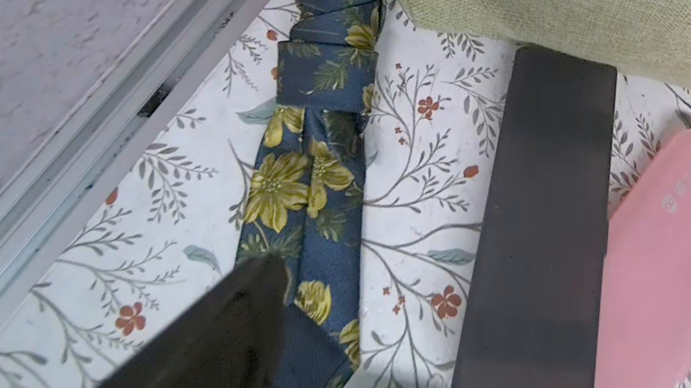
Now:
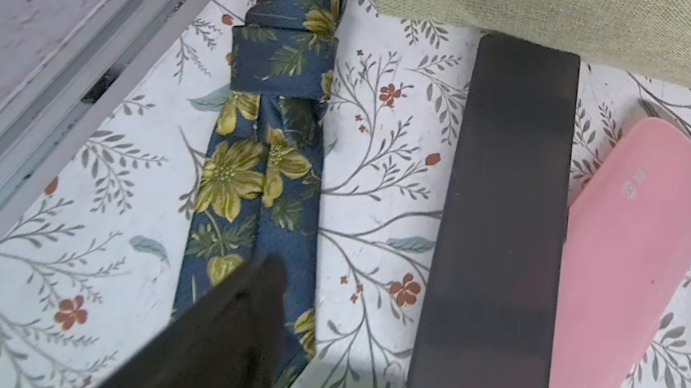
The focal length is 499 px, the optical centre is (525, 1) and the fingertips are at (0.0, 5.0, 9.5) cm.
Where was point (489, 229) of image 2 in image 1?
[527, 242]
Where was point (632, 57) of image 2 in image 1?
[670, 69]
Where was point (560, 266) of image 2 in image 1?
[601, 281]
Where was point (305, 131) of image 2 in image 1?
[347, 144]
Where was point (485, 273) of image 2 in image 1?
[524, 286]
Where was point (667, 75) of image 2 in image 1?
out of view
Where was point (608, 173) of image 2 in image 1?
[647, 186]
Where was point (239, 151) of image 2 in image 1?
[284, 163]
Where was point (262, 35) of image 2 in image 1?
[307, 51]
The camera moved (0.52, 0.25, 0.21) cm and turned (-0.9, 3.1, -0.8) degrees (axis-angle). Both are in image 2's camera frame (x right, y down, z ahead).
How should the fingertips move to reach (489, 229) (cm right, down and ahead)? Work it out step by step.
In image 1: (527, 242)
Lens distortion: small
Without the rotation = (527, 242) rotated by (0.9, -3.1, 0.8) degrees = (497, 233)
Shift in x = 497 - 489 = 8 px, too small to triangulate
Estimated depth ~ 26.8 cm
Right of the camera ~ -1.9 cm
Down from the camera ~ 11.5 cm
From the fingertips = (right, down, depth) - fingertips = (-1.9, 11.5, 26.8) - (0.0, 5.0, 9.5) = (-1.9, 6.5, 17.3) cm
Would the fingertips close on that exact spot? no
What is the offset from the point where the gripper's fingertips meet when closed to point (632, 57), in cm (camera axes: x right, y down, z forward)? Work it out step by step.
In image 1: (670, 69)
Lens distortion: small
Without the rotation = (670, 69) rotated by (0.9, -3.1, 0.8) degrees = (640, 62)
Shift in x = 640 - 632 = 8 px, too small to triangulate
Estimated depth ~ 28.8 cm
Right of the camera ~ 6.2 cm
Down from the camera ~ 3.0 cm
From the fingertips = (right, down, depth) - fingertips = (6.2, 3.0, 28.8) - (0.0, 5.0, 9.5) = (6.2, -2.0, 19.3) cm
Would the fingertips close on that exact spot? no
